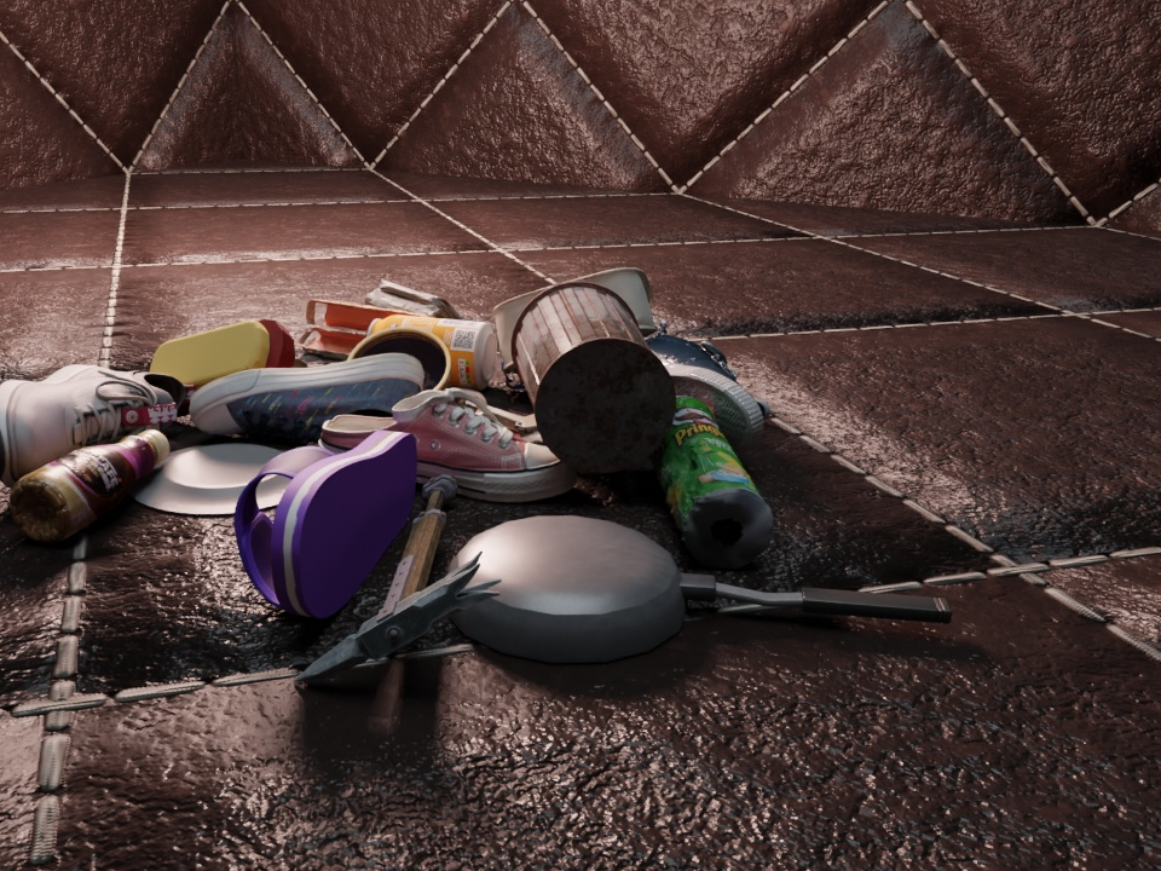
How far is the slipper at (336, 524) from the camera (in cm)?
83.4
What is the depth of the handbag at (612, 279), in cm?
129.7
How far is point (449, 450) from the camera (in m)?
0.97
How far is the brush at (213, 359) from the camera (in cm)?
116.3
